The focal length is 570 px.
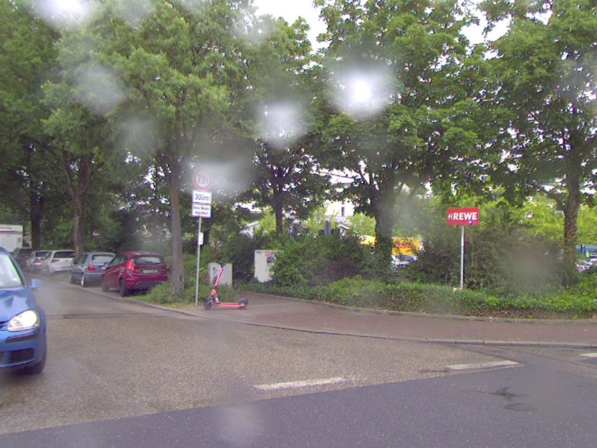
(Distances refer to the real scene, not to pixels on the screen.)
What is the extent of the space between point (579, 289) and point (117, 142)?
40.1ft

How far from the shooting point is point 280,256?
60.5 feet

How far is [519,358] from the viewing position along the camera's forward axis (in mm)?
8323

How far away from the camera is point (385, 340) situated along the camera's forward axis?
946 cm

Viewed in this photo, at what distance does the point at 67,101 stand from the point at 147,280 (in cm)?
641

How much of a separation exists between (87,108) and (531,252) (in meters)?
12.1

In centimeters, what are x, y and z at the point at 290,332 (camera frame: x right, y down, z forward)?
(-16, 182, 995)

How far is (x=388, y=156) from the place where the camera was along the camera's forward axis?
1817 centimetres

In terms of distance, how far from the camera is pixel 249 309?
1336cm

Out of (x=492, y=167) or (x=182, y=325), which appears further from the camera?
(x=492, y=167)

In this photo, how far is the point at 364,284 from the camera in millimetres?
15111

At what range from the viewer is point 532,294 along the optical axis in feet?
44.6

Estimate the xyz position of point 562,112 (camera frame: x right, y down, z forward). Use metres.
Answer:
(6.71, -2.71, 15.08)

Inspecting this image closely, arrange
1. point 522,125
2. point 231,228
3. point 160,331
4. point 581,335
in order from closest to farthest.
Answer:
point 160,331, point 581,335, point 522,125, point 231,228

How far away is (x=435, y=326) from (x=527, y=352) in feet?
9.47

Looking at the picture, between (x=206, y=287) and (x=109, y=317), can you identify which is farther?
(x=206, y=287)

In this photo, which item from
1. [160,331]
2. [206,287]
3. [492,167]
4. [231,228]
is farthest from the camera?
[231,228]

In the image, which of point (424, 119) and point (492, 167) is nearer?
point (424, 119)

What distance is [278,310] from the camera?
13.4 m

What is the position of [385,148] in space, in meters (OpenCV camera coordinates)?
(2.62, -2.19, 17.69)

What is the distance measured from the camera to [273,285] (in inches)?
710

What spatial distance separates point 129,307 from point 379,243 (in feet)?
27.0

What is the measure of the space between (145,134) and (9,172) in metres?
33.4
